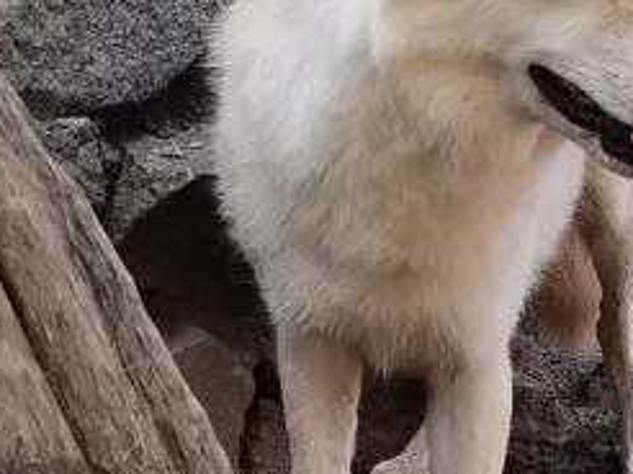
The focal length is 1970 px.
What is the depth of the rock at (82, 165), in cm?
401.6
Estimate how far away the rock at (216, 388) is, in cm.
405.5
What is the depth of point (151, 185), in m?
4.113
